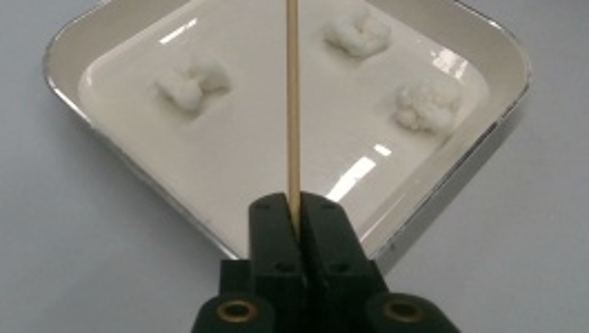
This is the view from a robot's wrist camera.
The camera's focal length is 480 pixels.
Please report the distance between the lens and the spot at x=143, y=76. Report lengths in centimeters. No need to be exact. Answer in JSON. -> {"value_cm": 20}
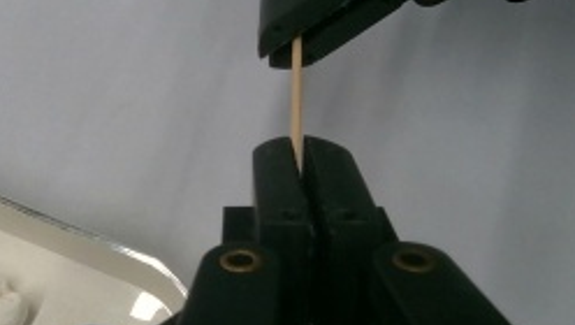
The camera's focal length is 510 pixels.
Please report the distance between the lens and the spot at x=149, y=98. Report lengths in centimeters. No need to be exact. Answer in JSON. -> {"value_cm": 18}
